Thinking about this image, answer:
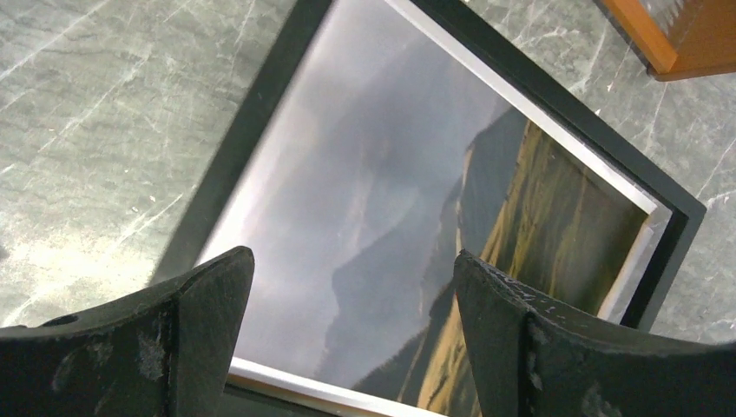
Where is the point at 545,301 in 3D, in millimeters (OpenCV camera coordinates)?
(44, 22, 92)

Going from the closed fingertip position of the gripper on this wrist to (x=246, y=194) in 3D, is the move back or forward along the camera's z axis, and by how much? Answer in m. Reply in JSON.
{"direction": "forward", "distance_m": 0.104}

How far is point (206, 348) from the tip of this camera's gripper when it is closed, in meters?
0.063

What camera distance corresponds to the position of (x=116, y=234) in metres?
0.233

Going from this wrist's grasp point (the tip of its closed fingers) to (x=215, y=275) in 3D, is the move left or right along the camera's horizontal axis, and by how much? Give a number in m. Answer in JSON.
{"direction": "left", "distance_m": 0.039}

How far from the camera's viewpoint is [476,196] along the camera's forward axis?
316 mm

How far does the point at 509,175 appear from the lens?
32.4 cm

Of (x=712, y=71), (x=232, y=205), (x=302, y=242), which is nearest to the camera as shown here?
(x=232, y=205)

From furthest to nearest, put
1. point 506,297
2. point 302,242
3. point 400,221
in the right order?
point 400,221
point 302,242
point 506,297

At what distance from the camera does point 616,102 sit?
0.370m

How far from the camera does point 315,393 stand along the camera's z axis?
0.959ft

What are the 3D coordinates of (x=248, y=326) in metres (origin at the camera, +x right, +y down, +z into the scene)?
(-0.084, 0.082, 0.266)

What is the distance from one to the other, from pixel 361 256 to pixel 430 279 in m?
0.067

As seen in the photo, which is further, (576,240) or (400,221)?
(576,240)

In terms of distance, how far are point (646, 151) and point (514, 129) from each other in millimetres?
191

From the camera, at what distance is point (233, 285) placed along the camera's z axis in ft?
0.417

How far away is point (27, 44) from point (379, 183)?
22.4 cm

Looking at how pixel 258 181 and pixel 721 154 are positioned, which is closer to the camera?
pixel 258 181

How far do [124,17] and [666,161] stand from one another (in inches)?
20.35

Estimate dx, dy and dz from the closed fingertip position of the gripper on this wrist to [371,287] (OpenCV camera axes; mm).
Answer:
(9, 44, 148)

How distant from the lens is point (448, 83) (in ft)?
0.961

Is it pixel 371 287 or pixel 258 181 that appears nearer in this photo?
pixel 258 181

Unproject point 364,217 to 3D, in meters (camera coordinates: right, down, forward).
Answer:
(-0.002, 0.005, 0.286)

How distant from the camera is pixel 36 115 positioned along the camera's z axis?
0.210 meters

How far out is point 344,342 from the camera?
296 millimetres

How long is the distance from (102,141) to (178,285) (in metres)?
0.176

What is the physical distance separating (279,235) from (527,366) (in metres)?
0.209
